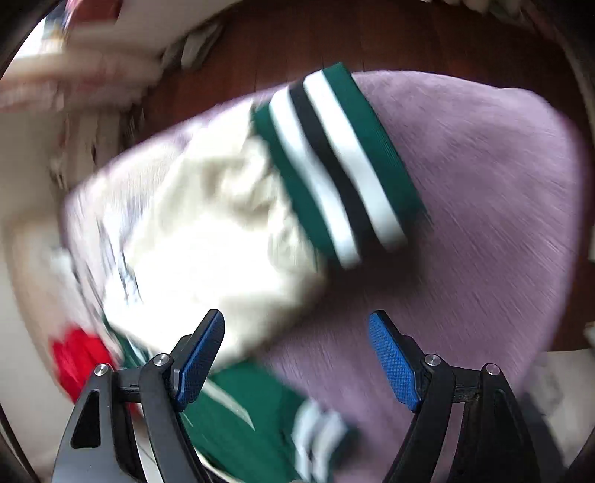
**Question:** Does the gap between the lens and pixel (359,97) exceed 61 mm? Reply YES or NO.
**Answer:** YES

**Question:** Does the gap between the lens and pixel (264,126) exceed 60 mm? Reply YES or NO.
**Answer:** YES

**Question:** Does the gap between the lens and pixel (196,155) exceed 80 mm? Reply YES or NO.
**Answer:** YES

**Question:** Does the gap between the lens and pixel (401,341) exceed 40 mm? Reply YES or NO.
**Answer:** YES

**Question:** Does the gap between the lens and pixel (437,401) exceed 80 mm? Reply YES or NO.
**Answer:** NO

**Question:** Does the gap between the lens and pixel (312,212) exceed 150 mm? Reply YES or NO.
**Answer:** NO

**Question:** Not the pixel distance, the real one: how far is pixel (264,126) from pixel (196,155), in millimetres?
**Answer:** Around 65 mm.

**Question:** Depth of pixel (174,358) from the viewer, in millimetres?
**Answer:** It's 71 mm away.

